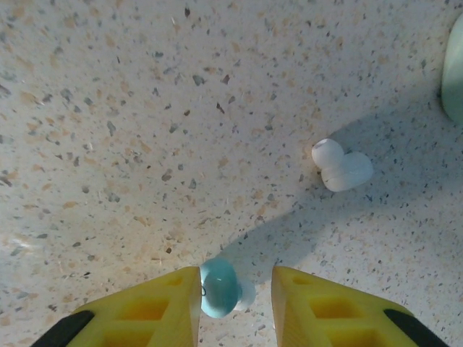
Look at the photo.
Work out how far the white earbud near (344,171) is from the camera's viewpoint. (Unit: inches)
Maybe 4.4 in.
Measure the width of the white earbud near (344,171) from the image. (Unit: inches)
Just about 0.7 in.
